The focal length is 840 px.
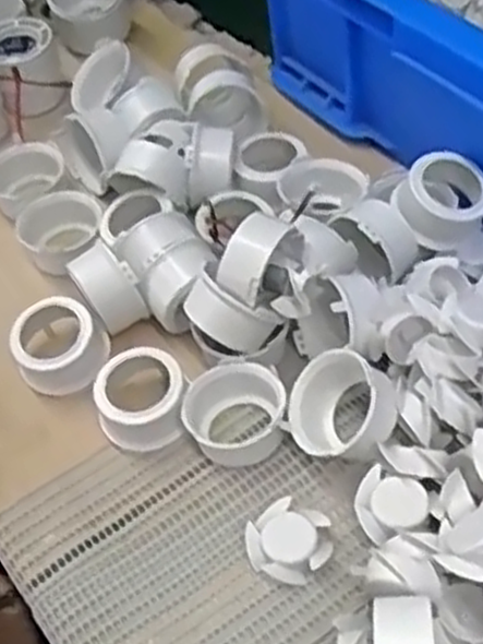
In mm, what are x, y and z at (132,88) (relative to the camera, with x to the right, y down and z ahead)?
(-72, -152, 573)

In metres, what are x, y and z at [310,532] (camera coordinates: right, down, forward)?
(0.033, 0.101, 0.394)

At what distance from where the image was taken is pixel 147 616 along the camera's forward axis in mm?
384

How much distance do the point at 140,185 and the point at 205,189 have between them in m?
0.041

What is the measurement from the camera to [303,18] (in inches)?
22.74

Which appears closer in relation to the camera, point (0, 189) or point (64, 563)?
point (64, 563)

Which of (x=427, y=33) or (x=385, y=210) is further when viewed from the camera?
(x=385, y=210)

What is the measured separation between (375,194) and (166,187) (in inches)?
4.99

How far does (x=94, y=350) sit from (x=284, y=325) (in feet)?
0.355

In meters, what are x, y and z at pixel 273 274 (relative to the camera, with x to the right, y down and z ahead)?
(0.016, -0.024, 0.440)

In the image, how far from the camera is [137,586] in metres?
0.394

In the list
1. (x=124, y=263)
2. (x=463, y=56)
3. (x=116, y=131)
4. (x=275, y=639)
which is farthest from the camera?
(x=116, y=131)

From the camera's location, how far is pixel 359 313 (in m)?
0.446

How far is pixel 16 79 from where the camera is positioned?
60.8 cm

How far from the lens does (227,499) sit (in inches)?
16.54

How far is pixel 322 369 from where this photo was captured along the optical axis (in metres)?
0.428

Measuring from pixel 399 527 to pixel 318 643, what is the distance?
0.065 m

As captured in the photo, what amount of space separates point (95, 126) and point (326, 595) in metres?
0.348

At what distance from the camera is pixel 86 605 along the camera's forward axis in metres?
0.388

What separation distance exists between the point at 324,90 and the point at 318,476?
0.287 metres

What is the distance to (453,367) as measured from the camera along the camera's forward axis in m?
0.409

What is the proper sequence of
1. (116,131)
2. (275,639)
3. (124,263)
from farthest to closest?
(116,131)
(124,263)
(275,639)

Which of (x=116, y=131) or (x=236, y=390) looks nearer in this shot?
(x=236, y=390)
